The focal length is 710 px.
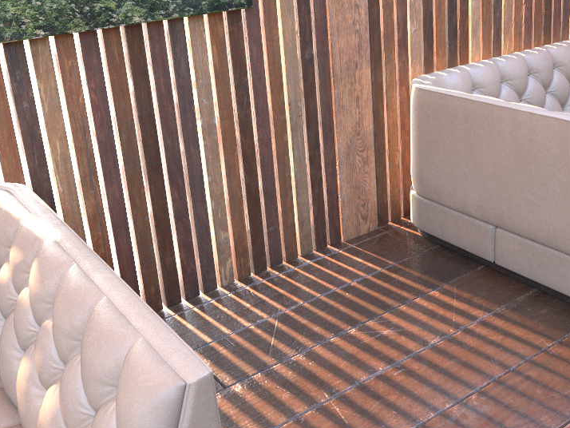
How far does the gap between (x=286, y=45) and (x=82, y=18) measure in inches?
39.7

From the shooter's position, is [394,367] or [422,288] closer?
[394,367]

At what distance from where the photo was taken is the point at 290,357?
118 inches

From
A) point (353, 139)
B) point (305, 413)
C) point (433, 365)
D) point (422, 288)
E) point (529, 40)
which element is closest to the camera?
point (305, 413)

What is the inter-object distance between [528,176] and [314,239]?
123cm

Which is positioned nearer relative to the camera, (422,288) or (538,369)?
(538,369)

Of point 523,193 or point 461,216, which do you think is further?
point 461,216

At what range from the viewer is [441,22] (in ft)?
12.7

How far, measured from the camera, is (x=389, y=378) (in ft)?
9.17

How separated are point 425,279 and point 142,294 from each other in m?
1.35

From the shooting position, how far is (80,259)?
2021 mm

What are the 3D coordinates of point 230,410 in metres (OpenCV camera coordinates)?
(-0.20, 0.72, 2.72)

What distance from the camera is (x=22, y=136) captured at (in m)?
2.85

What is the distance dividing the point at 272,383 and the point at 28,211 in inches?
44.6

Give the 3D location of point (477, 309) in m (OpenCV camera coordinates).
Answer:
(0.87, 0.43, 3.18)

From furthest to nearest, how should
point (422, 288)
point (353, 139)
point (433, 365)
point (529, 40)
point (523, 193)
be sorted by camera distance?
point (529, 40)
point (353, 139)
point (422, 288)
point (523, 193)
point (433, 365)

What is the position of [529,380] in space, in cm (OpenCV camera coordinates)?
(93, 63, 270)

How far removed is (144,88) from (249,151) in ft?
2.05

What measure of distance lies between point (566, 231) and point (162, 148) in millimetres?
1818

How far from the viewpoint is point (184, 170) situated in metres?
3.33

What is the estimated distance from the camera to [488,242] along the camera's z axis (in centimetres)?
343

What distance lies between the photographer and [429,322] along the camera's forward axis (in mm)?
3120

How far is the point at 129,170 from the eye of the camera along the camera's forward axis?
3.14 metres
